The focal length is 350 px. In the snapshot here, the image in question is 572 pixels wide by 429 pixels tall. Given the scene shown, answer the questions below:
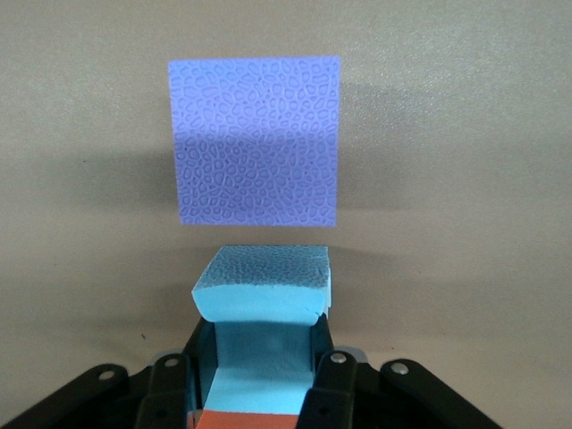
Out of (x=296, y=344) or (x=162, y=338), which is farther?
(x=162, y=338)

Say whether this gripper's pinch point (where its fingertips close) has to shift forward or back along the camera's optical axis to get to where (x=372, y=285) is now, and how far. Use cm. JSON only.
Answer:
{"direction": "forward", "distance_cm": 2.2}

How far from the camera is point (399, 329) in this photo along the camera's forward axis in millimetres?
190

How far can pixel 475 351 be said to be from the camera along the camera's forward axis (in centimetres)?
18.9

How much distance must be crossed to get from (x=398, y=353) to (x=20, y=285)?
0.23 meters

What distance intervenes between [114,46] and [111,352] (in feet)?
0.57

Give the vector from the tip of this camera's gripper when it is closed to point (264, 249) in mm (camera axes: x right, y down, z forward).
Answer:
(-1, -43, 11)

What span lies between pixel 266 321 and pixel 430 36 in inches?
5.72

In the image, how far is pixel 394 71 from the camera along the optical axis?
160 millimetres

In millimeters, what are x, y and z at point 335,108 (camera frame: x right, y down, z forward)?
(23, -51, 166)

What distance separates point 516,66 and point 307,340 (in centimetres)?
15.3

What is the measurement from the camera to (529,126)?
161 millimetres

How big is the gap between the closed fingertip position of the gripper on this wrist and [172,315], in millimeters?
67

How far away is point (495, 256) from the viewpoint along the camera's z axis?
17.6cm

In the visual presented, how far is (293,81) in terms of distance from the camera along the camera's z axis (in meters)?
0.16

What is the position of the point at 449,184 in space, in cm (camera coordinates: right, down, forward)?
(7.9, -1.5, 17.0)

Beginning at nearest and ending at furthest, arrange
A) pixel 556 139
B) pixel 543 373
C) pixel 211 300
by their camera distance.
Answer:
pixel 211 300
pixel 556 139
pixel 543 373

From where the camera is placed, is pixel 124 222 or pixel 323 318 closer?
pixel 323 318

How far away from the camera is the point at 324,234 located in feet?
0.59

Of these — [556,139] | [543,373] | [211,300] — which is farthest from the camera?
[543,373]

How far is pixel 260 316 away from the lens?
0.14 metres

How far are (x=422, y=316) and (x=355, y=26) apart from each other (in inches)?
5.93

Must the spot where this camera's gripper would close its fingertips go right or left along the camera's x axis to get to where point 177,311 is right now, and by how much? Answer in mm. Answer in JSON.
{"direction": "left", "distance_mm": 53}

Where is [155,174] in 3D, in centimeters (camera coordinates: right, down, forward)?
(-7.0, -2.2, 18.1)

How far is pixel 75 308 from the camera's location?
205 mm

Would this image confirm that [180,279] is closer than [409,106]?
No
